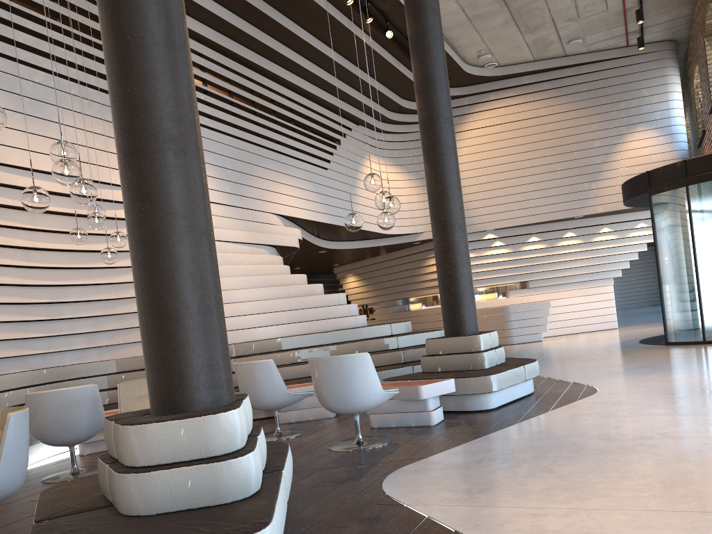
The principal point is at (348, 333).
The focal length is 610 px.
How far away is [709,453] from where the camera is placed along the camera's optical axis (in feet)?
11.5

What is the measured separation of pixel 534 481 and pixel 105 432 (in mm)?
2250

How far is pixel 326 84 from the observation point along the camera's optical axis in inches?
447

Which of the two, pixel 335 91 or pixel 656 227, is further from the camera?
pixel 335 91

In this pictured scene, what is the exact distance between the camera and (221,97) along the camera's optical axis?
9020mm

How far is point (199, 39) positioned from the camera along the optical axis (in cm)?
869

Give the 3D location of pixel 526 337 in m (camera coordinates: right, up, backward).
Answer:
(4.10, -0.10, -14.15)

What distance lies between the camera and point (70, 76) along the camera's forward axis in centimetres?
655

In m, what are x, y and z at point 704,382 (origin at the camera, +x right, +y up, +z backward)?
(3.41, -0.47, -5.88)

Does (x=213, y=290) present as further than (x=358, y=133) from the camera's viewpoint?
No

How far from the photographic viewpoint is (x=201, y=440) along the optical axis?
2.44 meters

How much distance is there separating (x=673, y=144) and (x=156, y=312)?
1372 cm

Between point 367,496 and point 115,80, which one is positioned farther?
point 367,496

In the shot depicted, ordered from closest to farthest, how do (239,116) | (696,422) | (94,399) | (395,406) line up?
(696,422) < (94,399) < (395,406) < (239,116)

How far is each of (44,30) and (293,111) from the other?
201 inches

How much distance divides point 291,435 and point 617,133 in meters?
11.3

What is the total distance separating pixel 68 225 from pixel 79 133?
0.99 m

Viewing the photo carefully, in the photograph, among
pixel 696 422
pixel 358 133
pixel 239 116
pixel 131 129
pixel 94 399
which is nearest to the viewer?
pixel 131 129

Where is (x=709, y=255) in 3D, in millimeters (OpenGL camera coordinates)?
(5321, 1148, -9043)

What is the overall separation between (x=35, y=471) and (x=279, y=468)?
379 centimetres

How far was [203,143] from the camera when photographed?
8.44 metres

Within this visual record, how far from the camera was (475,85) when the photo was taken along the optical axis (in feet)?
45.3

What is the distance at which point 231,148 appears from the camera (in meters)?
9.01
